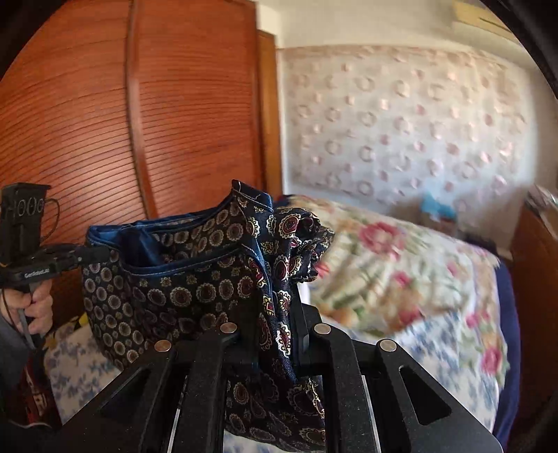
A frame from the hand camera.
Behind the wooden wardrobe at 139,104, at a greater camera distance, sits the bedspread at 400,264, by 7.1 in.
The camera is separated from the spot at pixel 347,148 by 67.8 in.
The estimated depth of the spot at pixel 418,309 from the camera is 22.4 in.
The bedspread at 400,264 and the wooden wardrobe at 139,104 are 48.6 in apart.
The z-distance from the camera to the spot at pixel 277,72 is 68.1 in.
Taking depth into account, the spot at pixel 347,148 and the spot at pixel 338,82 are 24.4 in apart.
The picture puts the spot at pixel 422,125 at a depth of 47.9 in.
